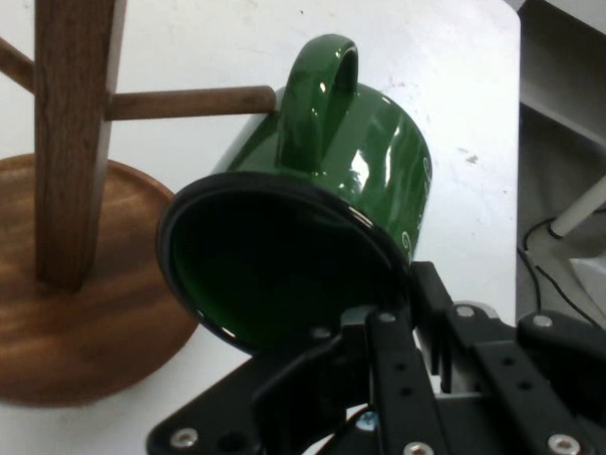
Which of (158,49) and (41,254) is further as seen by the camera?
(158,49)

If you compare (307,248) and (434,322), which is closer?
(434,322)

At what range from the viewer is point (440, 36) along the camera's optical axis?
2.005 feet

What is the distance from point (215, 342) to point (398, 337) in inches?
8.66

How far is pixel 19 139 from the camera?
1.205 ft

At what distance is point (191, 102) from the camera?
221 mm

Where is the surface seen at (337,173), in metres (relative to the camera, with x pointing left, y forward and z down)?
(-0.010, 0.179, -0.016)

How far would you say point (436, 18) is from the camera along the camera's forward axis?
0.63 m

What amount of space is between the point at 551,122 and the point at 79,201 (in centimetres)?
165.0

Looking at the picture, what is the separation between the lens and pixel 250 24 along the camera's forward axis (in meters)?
0.51

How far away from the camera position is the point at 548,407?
10.4cm

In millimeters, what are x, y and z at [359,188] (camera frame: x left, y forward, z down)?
(-17, 181, -12)

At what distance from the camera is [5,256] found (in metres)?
0.31

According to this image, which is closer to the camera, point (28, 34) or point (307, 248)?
point (307, 248)

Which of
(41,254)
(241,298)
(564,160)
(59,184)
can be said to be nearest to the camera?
(241,298)

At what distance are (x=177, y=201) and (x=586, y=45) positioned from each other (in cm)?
158.7

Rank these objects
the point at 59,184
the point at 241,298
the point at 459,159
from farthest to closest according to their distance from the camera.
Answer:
the point at 459,159 > the point at 59,184 > the point at 241,298

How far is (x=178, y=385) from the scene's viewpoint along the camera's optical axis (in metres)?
0.32

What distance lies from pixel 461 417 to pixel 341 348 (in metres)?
0.04

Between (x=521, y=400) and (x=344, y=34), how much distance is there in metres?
0.49

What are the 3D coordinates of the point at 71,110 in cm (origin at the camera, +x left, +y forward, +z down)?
(8.7, 23.2, -4.4)

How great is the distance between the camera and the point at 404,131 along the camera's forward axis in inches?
8.56

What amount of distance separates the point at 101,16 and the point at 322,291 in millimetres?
123
